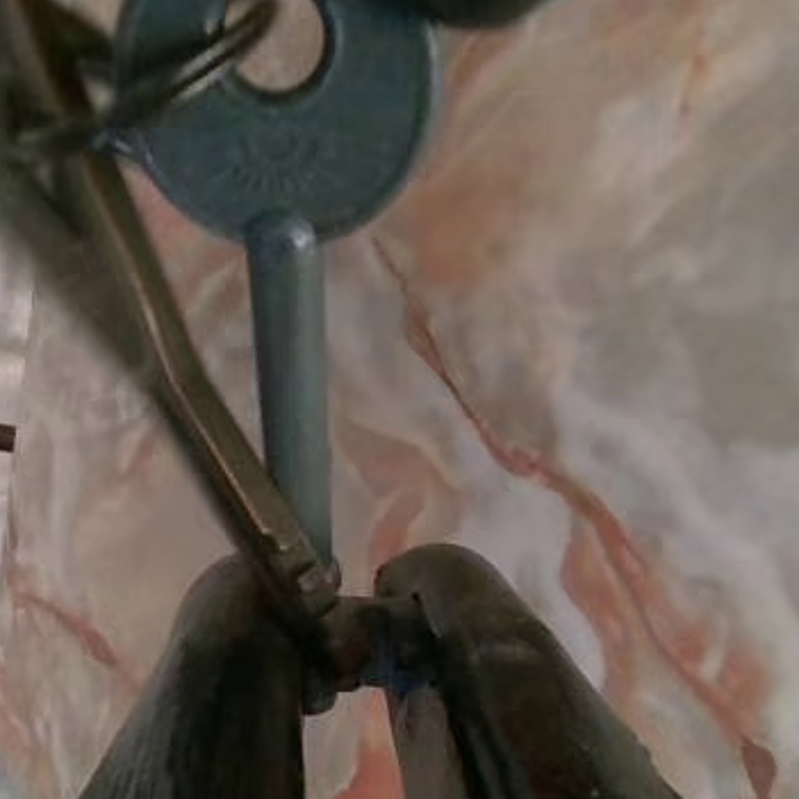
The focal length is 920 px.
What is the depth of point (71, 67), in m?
0.081
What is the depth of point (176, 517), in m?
0.453
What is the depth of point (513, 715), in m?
0.068
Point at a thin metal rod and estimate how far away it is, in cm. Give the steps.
Pixel: (285, 256)
Endpoints: (281, 214), (306, 532)
Size in pixels = √((306 - 281)² + (532 - 214)²) = 319 px
Real size ≈ 3.0 cm
Distance from the camera = focal length × real size / size in pixels = 920 × 3.0 / 319 = 8.7 cm
